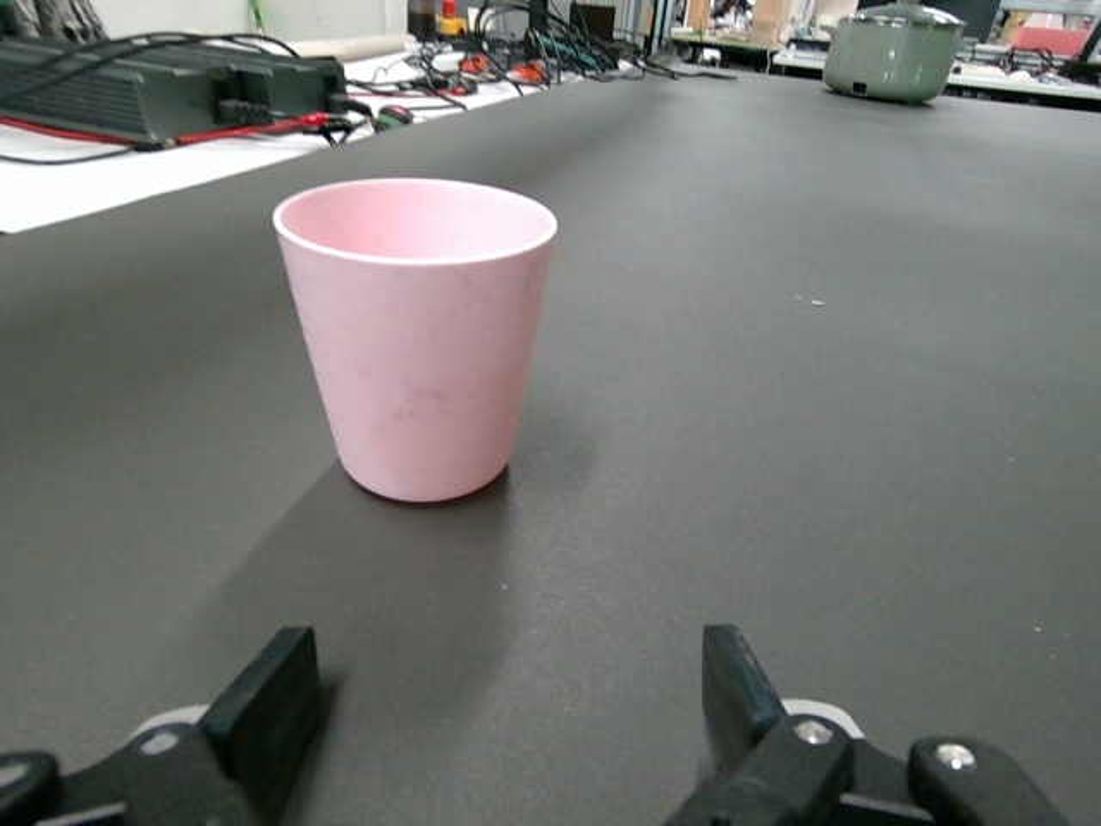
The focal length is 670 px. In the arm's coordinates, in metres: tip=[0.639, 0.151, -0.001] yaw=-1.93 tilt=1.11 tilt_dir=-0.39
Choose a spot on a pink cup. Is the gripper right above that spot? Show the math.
Pink cup: pixel (417, 336)
Where the gripper would land: (514, 672)
Offset right in the picture ≈ -0.027 m
Offset up in the picture ≈ 0.044 m
Picture right, in the arm's axes = (cos(yaw), sin(yaw)) = (cos(-1.93), sin(-1.93)) = (-0.352, -0.936)
Picture up, in the arm's axes = (-sin(yaw), cos(yaw)) = (0.936, -0.352)
Move = offset right · picture right + offset up · picture up = -0.027 · (-0.352, -0.936) + 0.044 · (0.936, -0.352) = (0.051, 0.010) m
New position = tip + move = (0.639, 0.151) + (0.051, 0.010) = (0.690, 0.161) m
Length of the move = √(0.051² + 0.010²) = 0.052 m
Lined up (within 0.02 m)? 0.052 ≥ 0.02, so no
